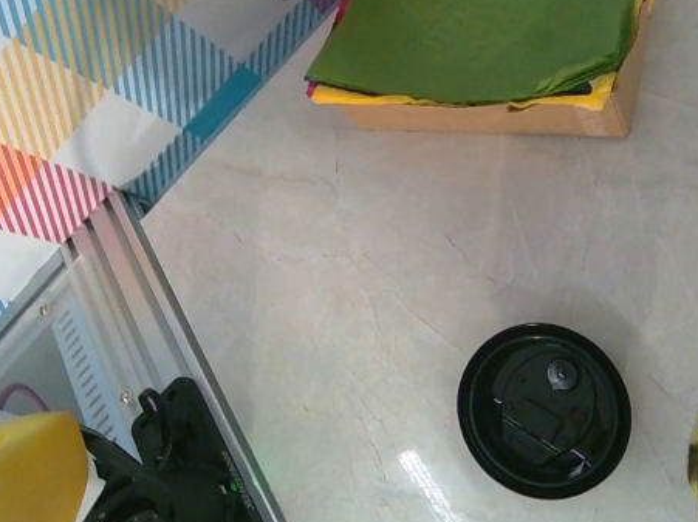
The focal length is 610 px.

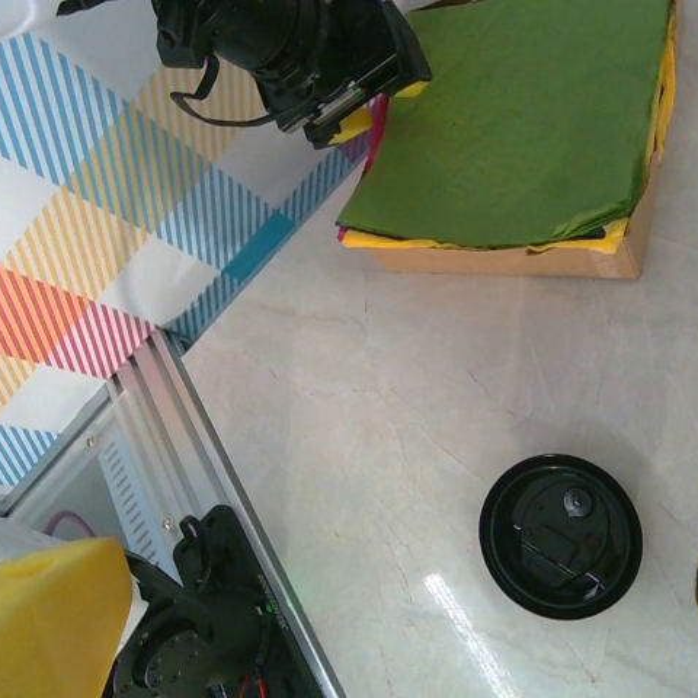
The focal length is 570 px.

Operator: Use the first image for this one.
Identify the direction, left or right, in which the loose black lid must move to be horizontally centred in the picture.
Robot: left
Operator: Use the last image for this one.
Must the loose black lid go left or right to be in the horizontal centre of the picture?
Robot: left
